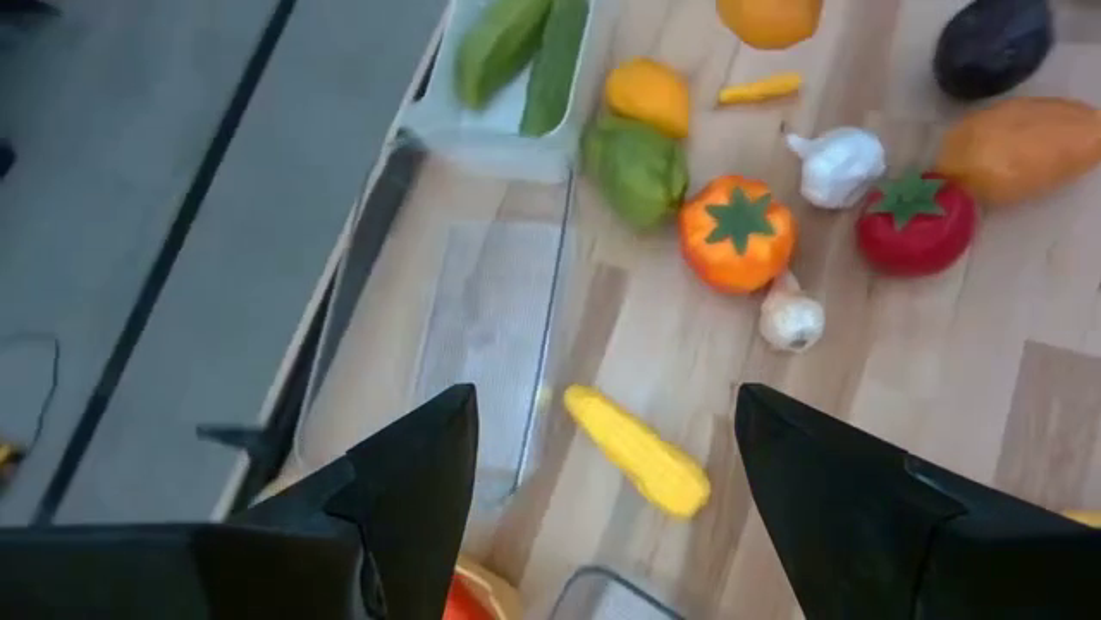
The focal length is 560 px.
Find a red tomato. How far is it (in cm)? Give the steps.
Location: (919, 221)
Edge pixels: (917, 174), (917, 276)
Span in the image = 276 − 174 = 102 px
Real span ≈ 6.4 cm
Depth = focal length × real span / span in the image = 560 × 6.4 / 102 = 35.1 cm
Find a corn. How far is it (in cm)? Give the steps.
Location: (666, 476)
Edge pixels: (565, 400), (702, 504)
Span in the image = √((702 − 565)² + (504 − 400)²) = 172 px
Real span ≈ 11.7 cm
Depth = focal length × real span / span in the image = 560 × 11.7 / 172 = 38.1 cm
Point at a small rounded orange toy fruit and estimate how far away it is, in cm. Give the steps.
Location: (735, 223)
Edge pixels: (698, 193), (776, 276)
Span in the image = √((776 − 698)² + (276 − 193)²) = 114 px
Real span ≈ 7.7 cm
Depth = focal length × real span / span in the image = 560 × 7.7 / 114 = 37.8 cm
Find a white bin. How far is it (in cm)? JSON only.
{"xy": [475, 138], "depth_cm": 40.8}
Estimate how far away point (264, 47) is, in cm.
184.7
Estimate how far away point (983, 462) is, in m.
0.354
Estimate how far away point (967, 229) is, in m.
0.341
